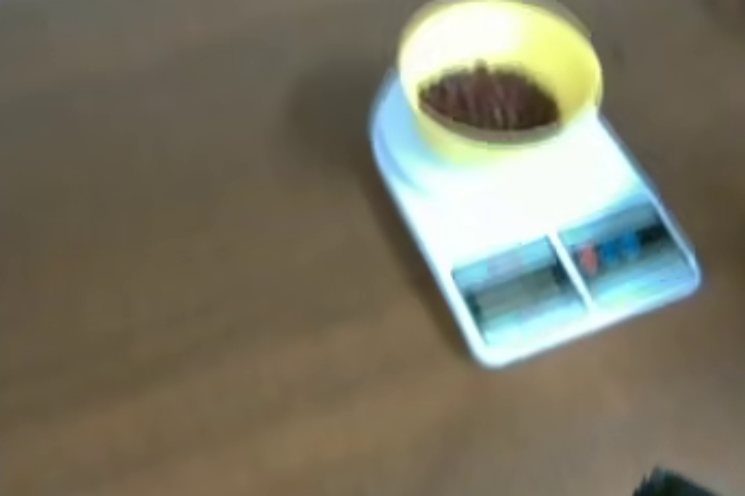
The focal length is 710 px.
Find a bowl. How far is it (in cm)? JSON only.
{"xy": [499, 27], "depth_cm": 45.7}
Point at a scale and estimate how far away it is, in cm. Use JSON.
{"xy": [557, 250], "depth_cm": 42.9}
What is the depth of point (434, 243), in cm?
43.1
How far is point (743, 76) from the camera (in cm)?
52.8
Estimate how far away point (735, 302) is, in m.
0.432
